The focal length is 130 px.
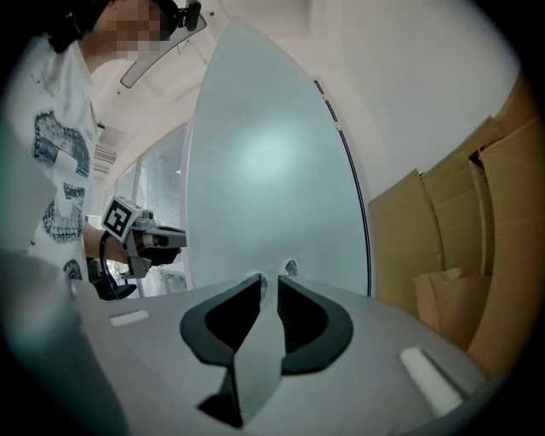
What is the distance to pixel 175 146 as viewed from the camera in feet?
3.44

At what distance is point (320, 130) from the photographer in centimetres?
75.8

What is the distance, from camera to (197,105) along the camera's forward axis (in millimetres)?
1051

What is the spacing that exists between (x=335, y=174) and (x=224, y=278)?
99.2cm

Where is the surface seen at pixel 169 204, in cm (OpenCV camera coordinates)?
(-91.6, -7.9, 98.7)

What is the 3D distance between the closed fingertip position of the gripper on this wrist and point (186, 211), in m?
1.05

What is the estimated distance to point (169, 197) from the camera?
0.99 metres

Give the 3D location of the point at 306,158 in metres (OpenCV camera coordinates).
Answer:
(0.228, -0.351, 0.771)

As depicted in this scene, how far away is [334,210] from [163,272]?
1.53 metres

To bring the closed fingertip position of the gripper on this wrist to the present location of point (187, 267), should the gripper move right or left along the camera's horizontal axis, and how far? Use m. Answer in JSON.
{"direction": "left", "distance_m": 0.654}

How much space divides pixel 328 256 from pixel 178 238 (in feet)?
2.37

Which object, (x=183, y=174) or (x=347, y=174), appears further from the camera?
(x=183, y=174)

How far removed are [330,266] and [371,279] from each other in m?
0.27

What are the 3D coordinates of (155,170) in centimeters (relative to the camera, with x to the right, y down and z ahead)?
(-126.4, -47.2, 109.6)

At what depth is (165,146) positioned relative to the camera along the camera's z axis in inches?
43.20

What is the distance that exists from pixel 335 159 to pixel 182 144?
4.410 ft

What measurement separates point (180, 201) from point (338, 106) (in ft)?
4.74

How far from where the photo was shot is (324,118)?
0.76m

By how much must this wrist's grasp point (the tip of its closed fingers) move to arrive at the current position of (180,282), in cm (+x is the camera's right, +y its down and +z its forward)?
(-77.5, 54.3, 79.6)

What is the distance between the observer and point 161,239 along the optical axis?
198 millimetres

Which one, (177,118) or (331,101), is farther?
(177,118)

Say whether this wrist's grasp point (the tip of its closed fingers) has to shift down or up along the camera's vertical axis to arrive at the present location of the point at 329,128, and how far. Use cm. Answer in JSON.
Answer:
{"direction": "up", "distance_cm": 64.0}

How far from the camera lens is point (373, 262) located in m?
0.59

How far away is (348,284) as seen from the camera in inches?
25.05
